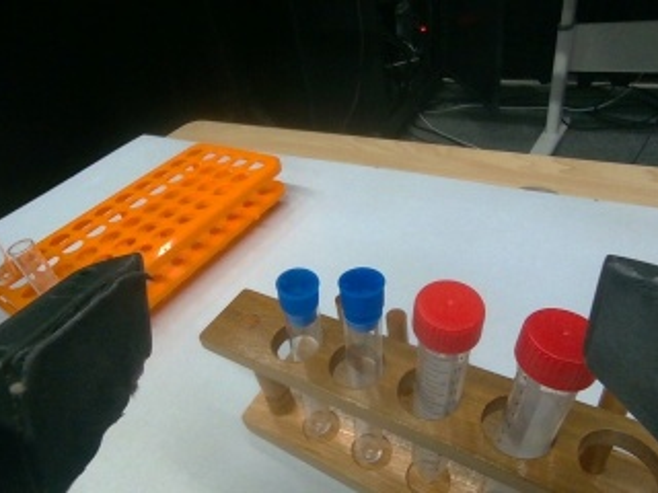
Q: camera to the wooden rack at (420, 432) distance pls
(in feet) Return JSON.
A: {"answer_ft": 0.5}
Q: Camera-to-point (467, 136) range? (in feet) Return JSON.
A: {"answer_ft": 5.9}
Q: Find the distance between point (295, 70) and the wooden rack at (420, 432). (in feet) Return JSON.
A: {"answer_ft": 5.0}
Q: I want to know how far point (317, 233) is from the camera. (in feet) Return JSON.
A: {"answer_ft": 1.3}
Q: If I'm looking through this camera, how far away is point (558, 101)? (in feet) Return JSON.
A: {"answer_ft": 5.1}
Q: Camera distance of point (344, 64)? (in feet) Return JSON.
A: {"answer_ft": 5.0}
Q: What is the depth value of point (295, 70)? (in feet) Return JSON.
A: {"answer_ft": 5.0}
